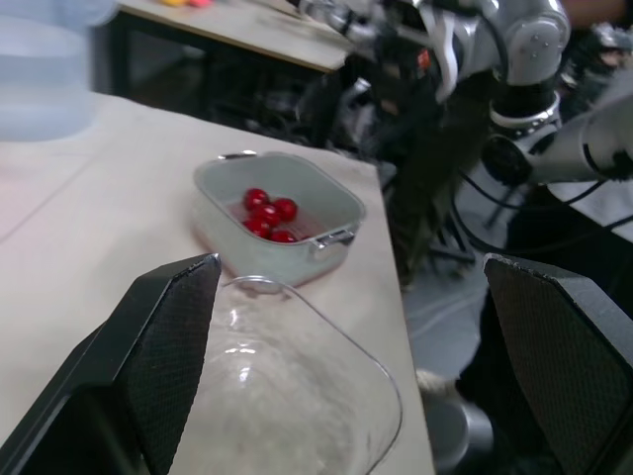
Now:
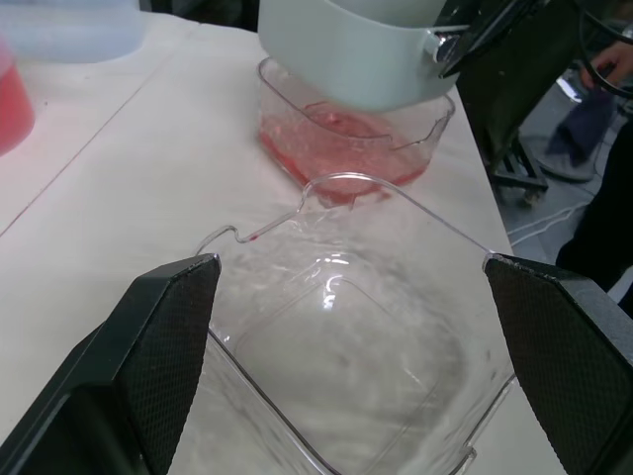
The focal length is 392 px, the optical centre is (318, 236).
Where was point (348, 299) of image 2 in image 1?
[253, 388]
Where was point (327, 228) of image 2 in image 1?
[244, 317]
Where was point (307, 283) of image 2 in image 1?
[217, 370]
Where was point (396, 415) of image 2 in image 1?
out of view
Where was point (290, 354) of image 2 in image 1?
[192, 442]
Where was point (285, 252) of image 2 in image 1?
hidden
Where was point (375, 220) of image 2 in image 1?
[288, 310]
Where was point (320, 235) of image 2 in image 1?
[236, 324]
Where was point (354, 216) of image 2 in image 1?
[270, 306]
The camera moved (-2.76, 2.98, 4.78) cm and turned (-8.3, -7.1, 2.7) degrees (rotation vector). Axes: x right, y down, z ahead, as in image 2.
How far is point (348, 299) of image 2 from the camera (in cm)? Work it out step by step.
Match in image 1: (253, 388)
Lens distortion: small
Without the rotation = (253, 388) rotated by (8.3, 7.1, -2.7) degrees = (309, 326)
Disparity in x = 309 - 348 = -39 px
Pixels from centre = 309 - 318 = -9 px
Depth = (focal length * move right - pixels from centre * move ahead) / disparity = (392 * (-2.76) - (-9) * 4.78) / (-39) = (-1081.92 - (-43.02)) / (-39) = -1038.9 / (-39) = 26.6 cm
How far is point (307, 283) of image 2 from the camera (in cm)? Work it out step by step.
Match in image 1: (217, 370)
Lens distortion: small
Without the rotation = (217, 370) rotated by (8.3, 7.1, -2.7) degrees = (275, 310)
Disparity in x = 275 - 307 = -32 px
Pixels from centre = 275 - 318 = -43 px
Depth = (focal length * move right - pixels from centre * move ahead) / disparity = (392 * (-2.76) - (-43) * 4.78) / (-32) = (-1081.92 - (-205.54)) / (-32) = -876.38 / (-32) = 27.4 cm
